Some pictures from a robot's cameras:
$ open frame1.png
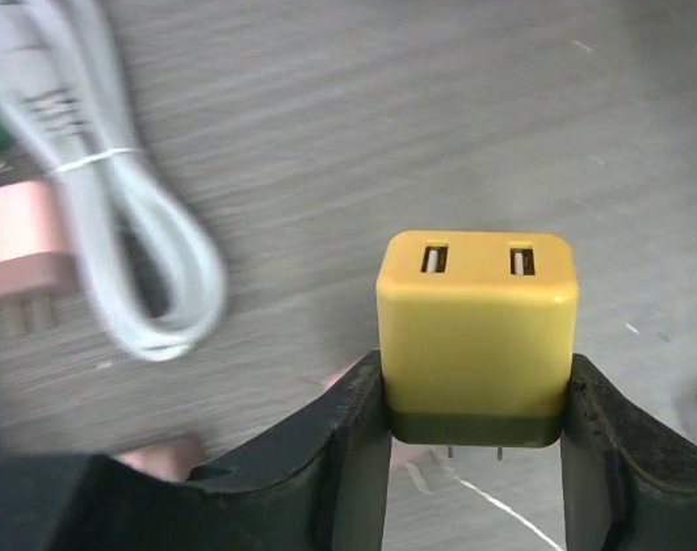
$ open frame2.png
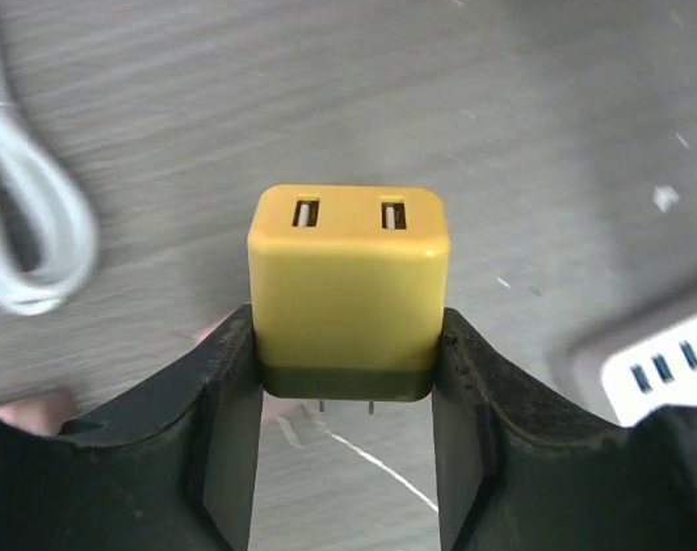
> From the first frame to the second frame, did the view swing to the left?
No.
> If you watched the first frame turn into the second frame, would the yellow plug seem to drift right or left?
Left.
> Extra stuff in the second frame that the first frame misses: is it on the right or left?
Right.
